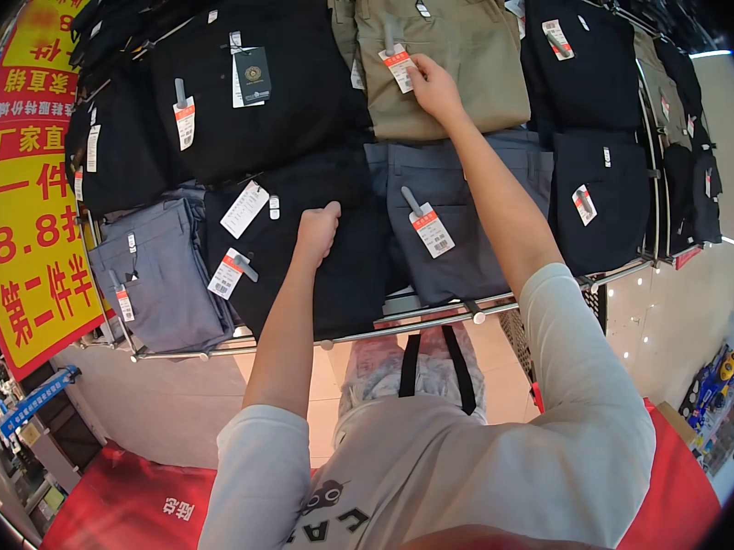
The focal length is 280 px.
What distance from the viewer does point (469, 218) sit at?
471 millimetres

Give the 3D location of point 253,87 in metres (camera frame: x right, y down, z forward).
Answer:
(-0.175, -0.294, 0.344)

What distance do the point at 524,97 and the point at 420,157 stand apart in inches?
9.76

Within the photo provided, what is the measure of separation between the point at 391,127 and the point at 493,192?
0.726ft

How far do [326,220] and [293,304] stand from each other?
16.1 cm

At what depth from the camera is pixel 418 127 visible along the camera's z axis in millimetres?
431

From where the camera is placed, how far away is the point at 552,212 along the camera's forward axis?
0.478 m

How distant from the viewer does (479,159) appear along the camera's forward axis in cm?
33.2

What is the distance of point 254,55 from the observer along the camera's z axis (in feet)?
1.044

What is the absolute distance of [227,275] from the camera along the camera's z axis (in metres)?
0.478

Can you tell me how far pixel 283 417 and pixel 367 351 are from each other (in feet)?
1.703

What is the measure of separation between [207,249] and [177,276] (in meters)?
0.096

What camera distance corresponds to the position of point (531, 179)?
453mm

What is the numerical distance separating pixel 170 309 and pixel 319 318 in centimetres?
34.5

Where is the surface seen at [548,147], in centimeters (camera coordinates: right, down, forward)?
(35.4, -24.7, 42.3)

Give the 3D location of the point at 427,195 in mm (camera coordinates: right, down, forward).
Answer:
(105, -138, 470)

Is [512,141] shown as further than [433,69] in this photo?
Yes

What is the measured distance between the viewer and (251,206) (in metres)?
0.467

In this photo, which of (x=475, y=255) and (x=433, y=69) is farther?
(x=475, y=255)

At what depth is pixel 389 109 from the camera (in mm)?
435
